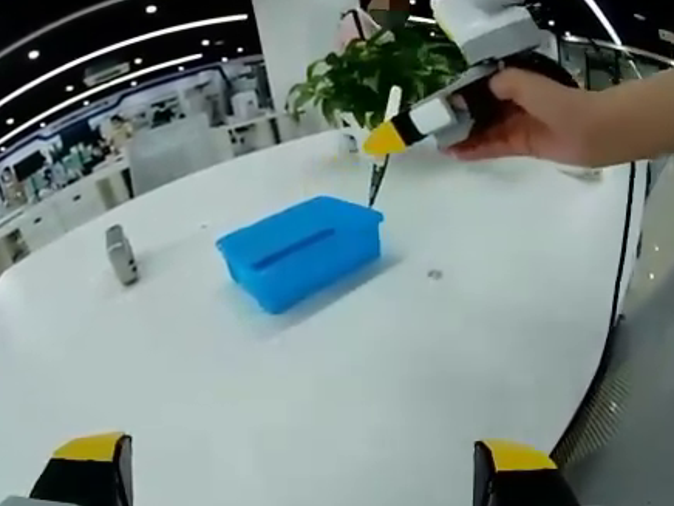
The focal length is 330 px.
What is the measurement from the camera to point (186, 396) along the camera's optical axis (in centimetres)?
23.9

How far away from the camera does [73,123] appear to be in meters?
3.240

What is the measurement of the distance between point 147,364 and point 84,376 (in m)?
0.090

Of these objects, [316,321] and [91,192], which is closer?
[316,321]

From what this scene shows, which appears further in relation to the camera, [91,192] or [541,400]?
[91,192]

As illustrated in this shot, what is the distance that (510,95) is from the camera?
7.39 inches

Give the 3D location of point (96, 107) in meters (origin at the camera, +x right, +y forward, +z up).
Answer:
(-3.333, 3.396, 2.204)

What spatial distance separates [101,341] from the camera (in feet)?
1.028

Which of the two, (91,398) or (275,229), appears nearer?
(91,398)

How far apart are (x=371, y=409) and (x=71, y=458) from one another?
0.649 ft

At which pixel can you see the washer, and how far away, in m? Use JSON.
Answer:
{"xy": [435, 274], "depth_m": 0.352}

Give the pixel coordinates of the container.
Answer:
(303, 248)

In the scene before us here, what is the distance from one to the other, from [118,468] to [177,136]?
1762 mm

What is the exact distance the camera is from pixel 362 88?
0.638 m

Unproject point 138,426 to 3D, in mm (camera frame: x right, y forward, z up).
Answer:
(-166, 210, -145)

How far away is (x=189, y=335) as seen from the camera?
0.311 metres

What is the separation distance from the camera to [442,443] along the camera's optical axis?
0.184 meters

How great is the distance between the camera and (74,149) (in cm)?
333.8

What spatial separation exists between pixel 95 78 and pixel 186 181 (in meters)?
4.377
